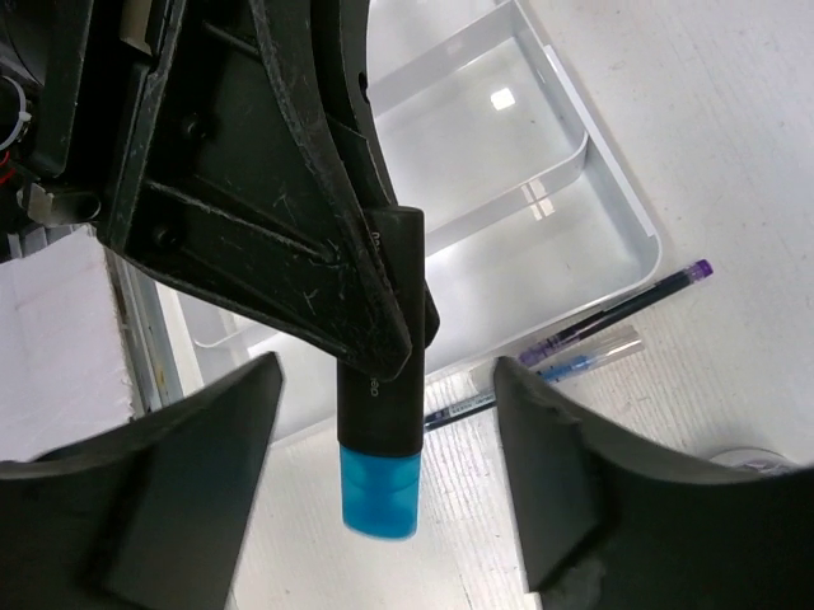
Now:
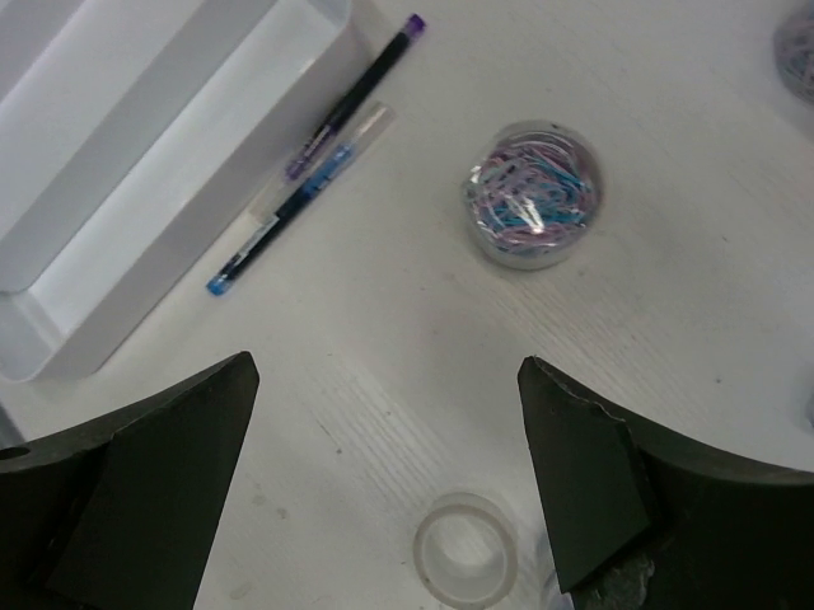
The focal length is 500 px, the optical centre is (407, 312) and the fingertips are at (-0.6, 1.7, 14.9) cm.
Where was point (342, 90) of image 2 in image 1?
[606, 308]
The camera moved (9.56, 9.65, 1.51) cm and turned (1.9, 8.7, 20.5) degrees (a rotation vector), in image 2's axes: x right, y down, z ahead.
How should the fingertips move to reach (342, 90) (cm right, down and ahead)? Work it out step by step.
Match in image 1: (606, 308)
Lens distortion: small
Corrected for the turn = (606, 308) rotated by (-1.9, -8.7, -20.5) degrees = (513, 271)
Parallax in y = 271 − 90 = 181 px
Pixels from centre = 271 − 312 = -41 px
Depth = (focal length × move down − pixels from centre × move ahead) ÷ parallax = (500 × 9.65 − (-41) × 1.51) ÷ 181 = (4825 − (-61.91)) ÷ 181 = 4886.91 ÷ 181 = 27.0 cm
Right of the camera = (x − centre x) × depth ÷ focal length = (342 − 407) × 27.0 ÷ 500 = -3.5 cm
Down from the camera = (y − centre y) × depth ÷ focal length = (90 − 312) × 27.0 ÷ 500 = -12.0 cm
From the fingertips = (right, down, depth) − fingertips = (-3.5, -12.0, 27.0) − (-0.6, 1.7, 14.9) = (-2.9, -13.7, 12.1) cm
Between the fingers? no
